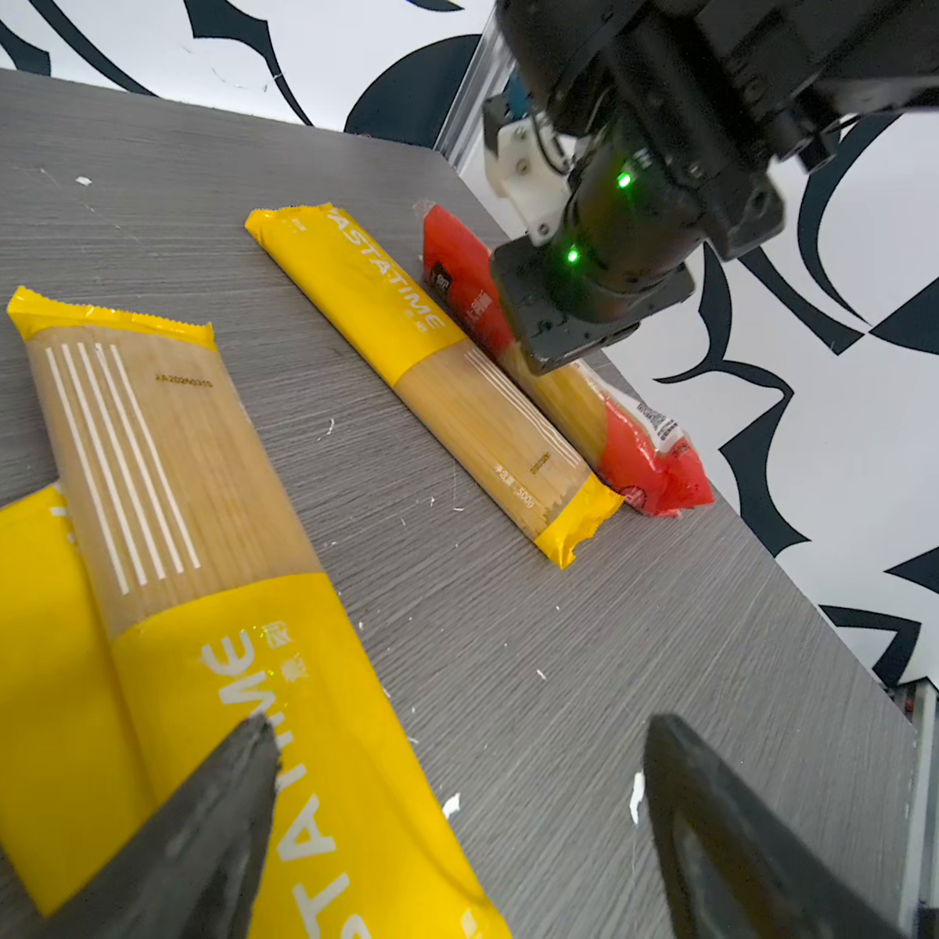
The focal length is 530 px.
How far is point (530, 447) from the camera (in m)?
0.347
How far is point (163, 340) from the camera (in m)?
0.250
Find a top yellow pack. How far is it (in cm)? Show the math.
Position in the image: (492, 428)
Endpoints: (284, 209), (591, 535)
Size in pixels = √((591 - 284)² + (535 - 209)²) = 448 px
Physical size ≈ 29.6 cm
Depth = focal length · physical size / size in pixels = 530 · 29.6 / 448 = 35.0 cm
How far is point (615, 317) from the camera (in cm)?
27.3
